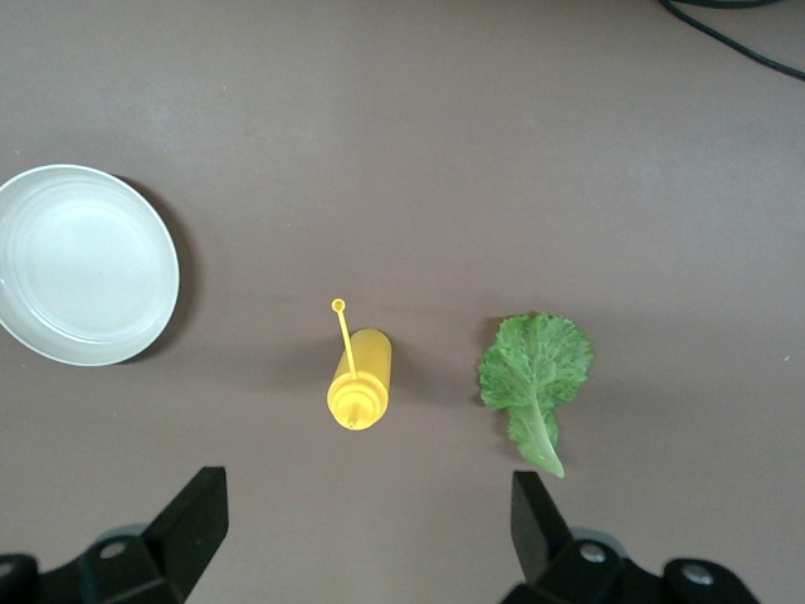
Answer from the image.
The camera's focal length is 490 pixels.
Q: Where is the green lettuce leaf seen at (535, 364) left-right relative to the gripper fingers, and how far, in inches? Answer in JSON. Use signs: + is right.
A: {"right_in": 5.8}
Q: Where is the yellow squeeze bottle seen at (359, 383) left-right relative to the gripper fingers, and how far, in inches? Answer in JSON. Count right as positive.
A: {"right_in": -0.9}
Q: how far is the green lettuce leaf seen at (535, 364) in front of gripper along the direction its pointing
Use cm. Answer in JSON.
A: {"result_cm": 33.6}
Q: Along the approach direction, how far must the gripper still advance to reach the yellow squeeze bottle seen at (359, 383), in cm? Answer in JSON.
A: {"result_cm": 21.0}
